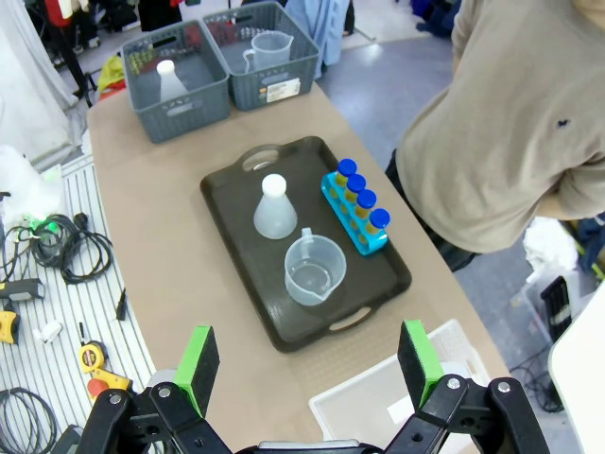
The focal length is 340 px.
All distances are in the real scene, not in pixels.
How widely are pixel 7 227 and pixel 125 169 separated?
0.425 metres

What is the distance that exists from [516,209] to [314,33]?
155.9 cm

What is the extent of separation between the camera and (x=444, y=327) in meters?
0.540

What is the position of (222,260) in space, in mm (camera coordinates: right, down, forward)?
(-153, 51, 641)

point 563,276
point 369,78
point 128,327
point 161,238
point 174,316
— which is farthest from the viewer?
point 369,78

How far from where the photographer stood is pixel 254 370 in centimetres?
56.2

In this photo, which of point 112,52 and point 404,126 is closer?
point 404,126

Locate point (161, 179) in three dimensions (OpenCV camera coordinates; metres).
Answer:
(-0.312, -0.119, 0.704)

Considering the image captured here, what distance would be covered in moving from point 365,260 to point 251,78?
458mm

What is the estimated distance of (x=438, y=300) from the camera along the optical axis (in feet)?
2.077

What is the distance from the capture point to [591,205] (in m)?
0.441

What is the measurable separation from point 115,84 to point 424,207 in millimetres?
1807

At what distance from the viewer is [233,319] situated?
597 mm

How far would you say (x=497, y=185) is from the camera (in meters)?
0.548

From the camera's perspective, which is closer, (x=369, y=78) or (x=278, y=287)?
(x=278, y=287)

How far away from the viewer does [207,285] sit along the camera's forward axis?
0.619 meters

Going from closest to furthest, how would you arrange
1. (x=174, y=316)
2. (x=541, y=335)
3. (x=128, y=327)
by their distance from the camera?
(x=174, y=316) → (x=128, y=327) → (x=541, y=335)

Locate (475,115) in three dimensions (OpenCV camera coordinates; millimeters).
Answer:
(297, -202, 516)

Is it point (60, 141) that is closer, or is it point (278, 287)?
point (278, 287)

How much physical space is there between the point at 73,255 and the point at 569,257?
2.319 m

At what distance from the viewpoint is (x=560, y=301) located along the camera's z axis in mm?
1358

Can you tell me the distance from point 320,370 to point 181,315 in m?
0.272

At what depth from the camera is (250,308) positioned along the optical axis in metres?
0.607
